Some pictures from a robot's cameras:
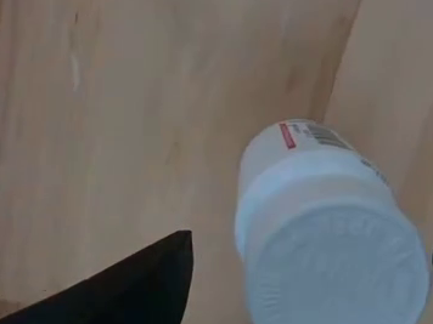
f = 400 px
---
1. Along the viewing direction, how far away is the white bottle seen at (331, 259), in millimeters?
82
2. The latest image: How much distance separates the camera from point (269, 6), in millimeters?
160
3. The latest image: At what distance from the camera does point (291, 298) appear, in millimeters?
84
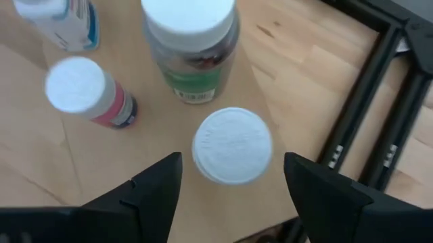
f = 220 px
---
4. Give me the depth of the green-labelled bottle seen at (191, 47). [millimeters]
118
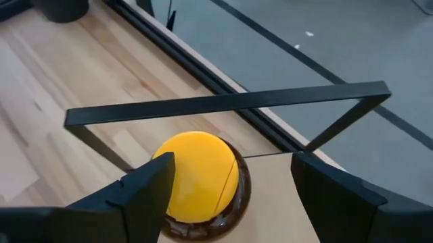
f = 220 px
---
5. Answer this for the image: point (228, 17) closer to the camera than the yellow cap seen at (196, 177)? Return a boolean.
false
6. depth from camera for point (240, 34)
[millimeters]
1562
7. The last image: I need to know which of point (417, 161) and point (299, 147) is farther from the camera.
point (417, 161)
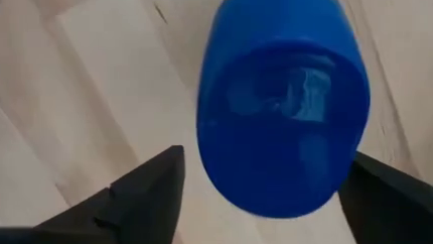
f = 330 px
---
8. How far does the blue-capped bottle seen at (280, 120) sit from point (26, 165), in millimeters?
165
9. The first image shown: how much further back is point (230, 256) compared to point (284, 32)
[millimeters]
26
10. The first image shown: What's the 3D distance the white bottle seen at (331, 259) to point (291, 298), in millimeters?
13
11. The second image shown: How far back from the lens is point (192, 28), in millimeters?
108
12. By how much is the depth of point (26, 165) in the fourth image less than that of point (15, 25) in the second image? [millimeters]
91
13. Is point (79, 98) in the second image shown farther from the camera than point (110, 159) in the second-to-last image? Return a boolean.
false
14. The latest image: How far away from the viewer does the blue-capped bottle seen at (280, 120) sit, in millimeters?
70
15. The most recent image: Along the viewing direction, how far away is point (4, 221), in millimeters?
198
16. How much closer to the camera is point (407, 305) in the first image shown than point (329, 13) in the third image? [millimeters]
1617
